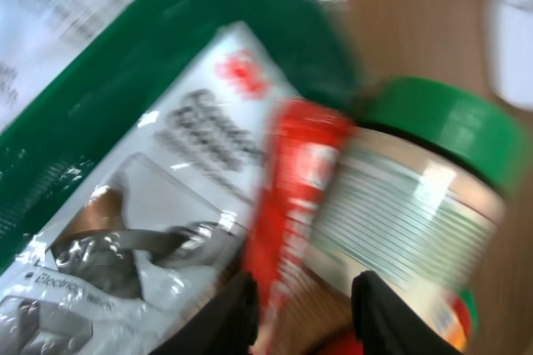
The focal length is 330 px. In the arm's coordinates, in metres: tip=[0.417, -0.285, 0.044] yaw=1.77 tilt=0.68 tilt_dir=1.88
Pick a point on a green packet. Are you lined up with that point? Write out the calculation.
Green packet: pixel (64, 133)
Going straight down, the gripper lands at: (247, 236)
Offset right in the picture ≈ -0.044 m
Offset up in the picture ≈ 0.046 m
Picture right, in the arm's axes = (cos(yaw), sin(yaw)) = (cos(1.77), sin(1.77)) = (-0.198, 0.980)
Picture up, in the arm's axes = (-sin(yaw), cos(yaw)) = (-0.980, -0.198)
Move = offset right * picture right + offset up * picture up = -0.044 * (-0.198, 0.980) + 0.046 * (-0.980, -0.198) = (-0.036, -0.052) m
New position = tip + move = (0.417, -0.285) + (-0.036, -0.052) = (0.381, -0.337) m
Distance to move = sqrt((-0.036)^2 + (-0.052)^2) = 0.063 m
Lined up (within 0.02 m)? 0.063 >= 0.02, so no
